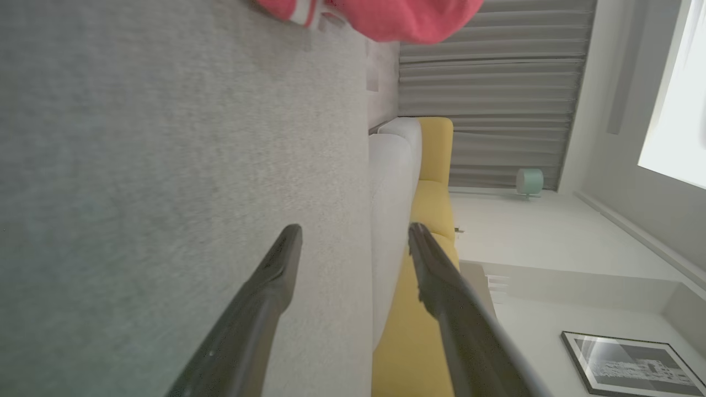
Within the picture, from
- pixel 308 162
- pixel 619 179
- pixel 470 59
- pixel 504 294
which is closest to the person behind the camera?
pixel 308 162

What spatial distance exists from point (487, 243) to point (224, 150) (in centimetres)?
243.0

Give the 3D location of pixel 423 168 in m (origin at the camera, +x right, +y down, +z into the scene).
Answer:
(0.739, -0.444, 2.828)

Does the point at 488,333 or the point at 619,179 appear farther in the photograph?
the point at 619,179

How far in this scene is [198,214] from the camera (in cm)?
11.0

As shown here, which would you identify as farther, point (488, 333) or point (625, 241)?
point (625, 241)

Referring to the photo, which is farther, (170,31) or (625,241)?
(625,241)

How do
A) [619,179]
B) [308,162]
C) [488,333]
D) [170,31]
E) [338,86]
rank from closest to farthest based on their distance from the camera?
[488,333] < [170,31] < [308,162] < [338,86] < [619,179]

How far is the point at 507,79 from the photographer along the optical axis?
10.257 ft

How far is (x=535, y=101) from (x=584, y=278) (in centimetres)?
227.4

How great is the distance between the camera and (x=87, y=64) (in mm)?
70

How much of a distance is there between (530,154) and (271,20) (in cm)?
397.5

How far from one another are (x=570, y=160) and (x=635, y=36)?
1.347m

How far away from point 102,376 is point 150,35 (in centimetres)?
11.2

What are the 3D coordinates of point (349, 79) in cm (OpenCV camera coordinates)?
(-0.4, -13.2, 27.0)

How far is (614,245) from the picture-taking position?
2.125 metres

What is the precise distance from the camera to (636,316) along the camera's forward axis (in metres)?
1.755

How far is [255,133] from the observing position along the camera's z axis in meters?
0.136

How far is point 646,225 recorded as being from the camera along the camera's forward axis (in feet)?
7.341

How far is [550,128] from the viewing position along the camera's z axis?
319.1cm

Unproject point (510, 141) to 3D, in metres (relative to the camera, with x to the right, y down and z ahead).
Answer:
(1.972, -0.872, 3.350)

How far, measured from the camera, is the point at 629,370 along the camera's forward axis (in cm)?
135.9

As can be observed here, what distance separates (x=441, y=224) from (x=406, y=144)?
0.684m
